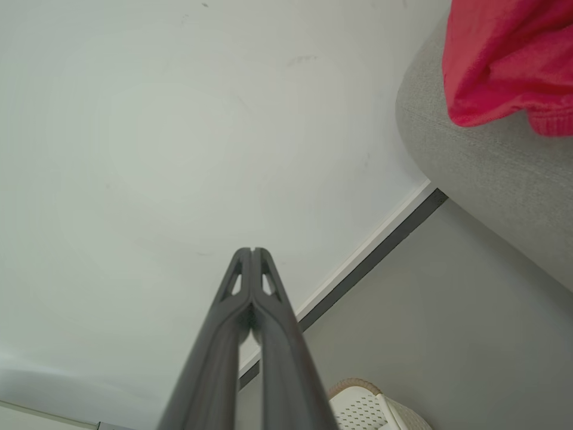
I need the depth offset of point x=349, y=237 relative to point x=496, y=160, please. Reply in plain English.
Compared with point x=496, y=160, point x=349, y=237 is farther from the lens by 422 millimeters.
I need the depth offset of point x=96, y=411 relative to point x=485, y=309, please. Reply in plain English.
Compared with point x=485, y=309, point x=96, y=411 is farther from the lens by 368 millimeters.
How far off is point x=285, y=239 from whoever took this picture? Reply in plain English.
The picture puts point x=285, y=239 at a depth of 653 millimeters.
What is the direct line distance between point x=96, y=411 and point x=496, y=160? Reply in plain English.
Taking depth into account, point x=96, y=411 and point x=496, y=160 are 1250 millimeters apart.
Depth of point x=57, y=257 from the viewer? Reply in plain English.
The camera sees point x=57, y=257 at a depth of 590 millimeters.
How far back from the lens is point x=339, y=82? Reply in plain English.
Point x=339, y=82 is at a depth of 522 millimeters.
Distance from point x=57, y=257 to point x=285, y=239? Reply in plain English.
The straight-line distance between point x=285, y=239 and point x=57, y=257 is 515 millimeters.
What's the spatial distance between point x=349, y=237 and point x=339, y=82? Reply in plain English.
Point x=339, y=82 lies at a distance from point x=349, y=237 of about 322 millimeters.
